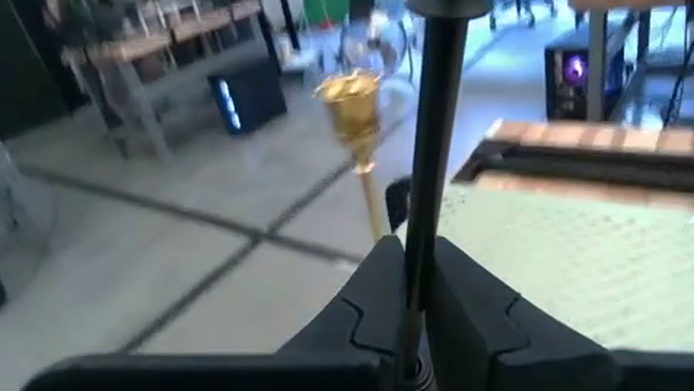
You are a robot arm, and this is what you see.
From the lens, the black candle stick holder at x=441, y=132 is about 3.0 in away.
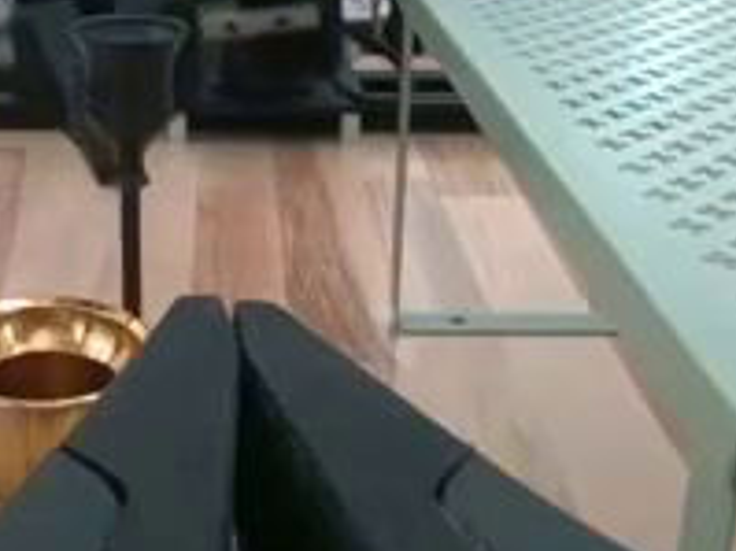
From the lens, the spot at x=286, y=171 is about 26.9 in away.
